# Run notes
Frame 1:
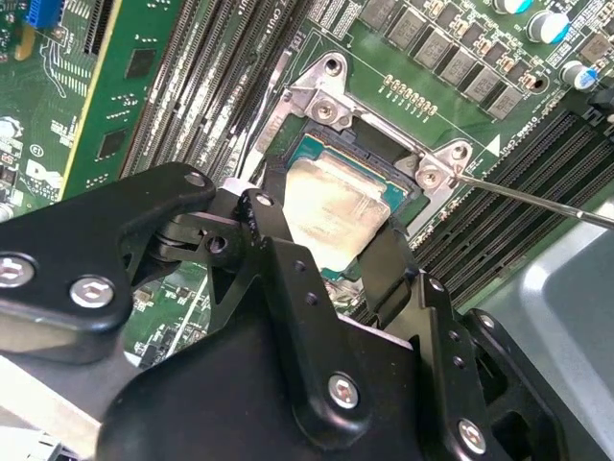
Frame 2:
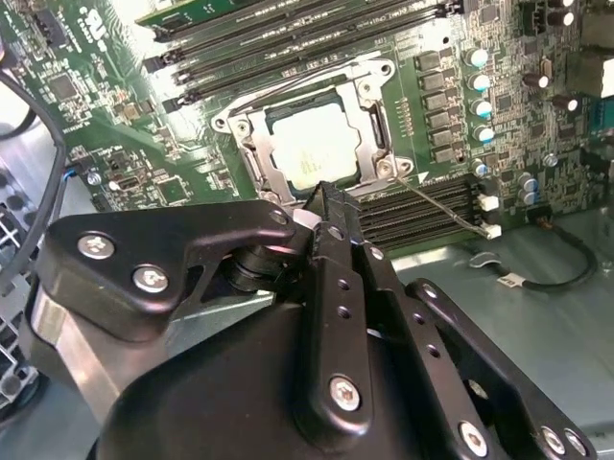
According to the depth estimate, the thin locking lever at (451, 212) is 24 cm from the camera.
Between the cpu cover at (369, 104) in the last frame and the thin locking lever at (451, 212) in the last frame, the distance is 9 cm.
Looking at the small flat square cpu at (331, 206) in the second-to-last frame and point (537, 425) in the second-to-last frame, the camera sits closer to point (537, 425) in the second-to-last frame.
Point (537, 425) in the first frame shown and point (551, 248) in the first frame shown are 10 cm apart.
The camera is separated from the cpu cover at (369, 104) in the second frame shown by 20 cm.
